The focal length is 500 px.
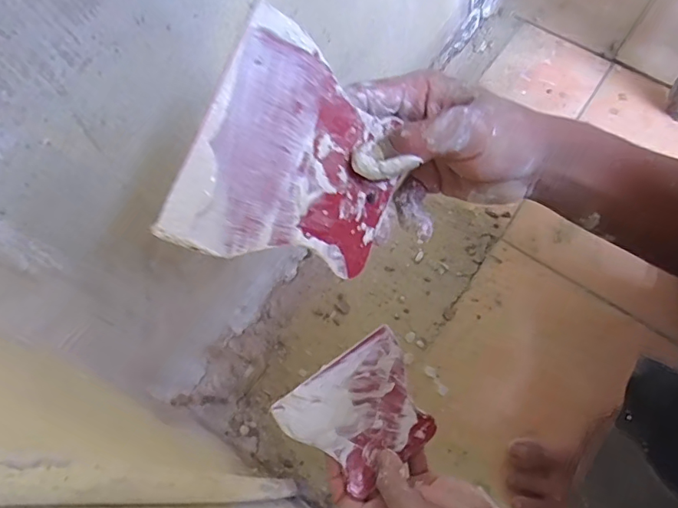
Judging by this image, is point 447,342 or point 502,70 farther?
point 502,70

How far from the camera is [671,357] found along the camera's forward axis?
58.8 cm

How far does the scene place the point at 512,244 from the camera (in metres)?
0.69

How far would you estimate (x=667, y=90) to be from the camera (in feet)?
2.44

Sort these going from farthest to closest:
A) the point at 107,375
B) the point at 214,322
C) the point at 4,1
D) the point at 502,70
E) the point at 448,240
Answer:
the point at 502,70 → the point at 448,240 → the point at 214,322 → the point at 107,375 → the point at 4,1

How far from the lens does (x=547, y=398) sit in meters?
0.60

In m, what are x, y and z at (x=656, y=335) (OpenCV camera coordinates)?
(0.418, 0.108, 0.609)

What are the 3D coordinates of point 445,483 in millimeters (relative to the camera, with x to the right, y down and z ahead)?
(94, 197, 425)

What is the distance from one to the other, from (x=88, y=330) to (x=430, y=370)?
390 mm

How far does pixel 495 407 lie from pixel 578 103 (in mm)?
489

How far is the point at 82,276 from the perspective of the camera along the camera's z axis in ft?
1.29

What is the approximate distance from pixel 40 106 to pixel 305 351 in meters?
0.43

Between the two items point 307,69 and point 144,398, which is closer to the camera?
point 307,69

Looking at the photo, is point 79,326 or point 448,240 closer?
point 79,326

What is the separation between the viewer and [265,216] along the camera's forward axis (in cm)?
26.4

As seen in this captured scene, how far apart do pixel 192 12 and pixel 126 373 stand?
1.106 feet

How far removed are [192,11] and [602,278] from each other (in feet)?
1.92

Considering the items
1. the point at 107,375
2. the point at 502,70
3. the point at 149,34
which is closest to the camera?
the point at 149,34

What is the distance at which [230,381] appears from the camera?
0.63 meters

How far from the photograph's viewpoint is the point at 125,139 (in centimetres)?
35.9

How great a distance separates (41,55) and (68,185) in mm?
86

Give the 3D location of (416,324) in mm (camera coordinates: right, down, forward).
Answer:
(106, 95, 664)

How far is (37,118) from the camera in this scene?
0.30 m
